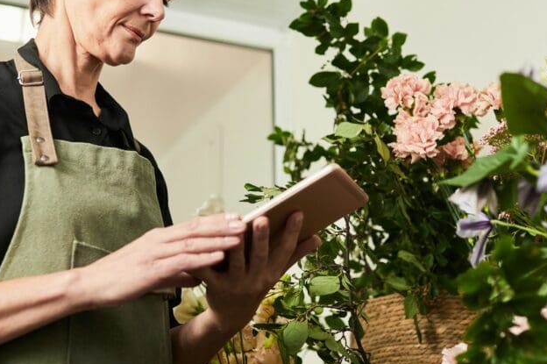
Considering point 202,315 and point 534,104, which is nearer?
point 534,104

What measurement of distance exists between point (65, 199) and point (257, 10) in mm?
2005

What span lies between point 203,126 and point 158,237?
197 cm

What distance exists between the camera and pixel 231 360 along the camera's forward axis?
1.47m

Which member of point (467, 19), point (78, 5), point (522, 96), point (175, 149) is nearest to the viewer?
point (522, 96)

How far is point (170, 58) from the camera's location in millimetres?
2881

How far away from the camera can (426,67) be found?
2.21m

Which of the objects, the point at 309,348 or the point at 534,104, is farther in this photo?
the point at 309,348

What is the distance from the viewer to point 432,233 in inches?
62.8

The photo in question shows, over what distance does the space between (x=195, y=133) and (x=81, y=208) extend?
177cm

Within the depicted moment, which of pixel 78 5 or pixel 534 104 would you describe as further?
pixel 78 5

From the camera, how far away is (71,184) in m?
1.09

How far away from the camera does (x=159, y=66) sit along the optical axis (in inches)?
112

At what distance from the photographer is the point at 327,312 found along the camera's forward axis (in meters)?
2.66

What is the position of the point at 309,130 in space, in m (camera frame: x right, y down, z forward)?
(0.13, -0.19, 2.85)

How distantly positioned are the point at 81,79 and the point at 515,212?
69 cm

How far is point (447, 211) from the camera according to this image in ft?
5.22

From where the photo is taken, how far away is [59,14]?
1.25m

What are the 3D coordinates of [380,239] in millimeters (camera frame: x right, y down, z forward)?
(235, 127, 1749)

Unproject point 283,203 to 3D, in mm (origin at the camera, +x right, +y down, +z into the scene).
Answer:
(13, 27, 992)

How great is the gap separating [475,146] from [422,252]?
28 centimetres

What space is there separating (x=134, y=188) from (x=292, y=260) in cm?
26

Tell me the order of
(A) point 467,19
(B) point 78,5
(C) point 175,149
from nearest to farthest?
(B) point 78,5 < (A) point 467,19 < (C) point 175,149
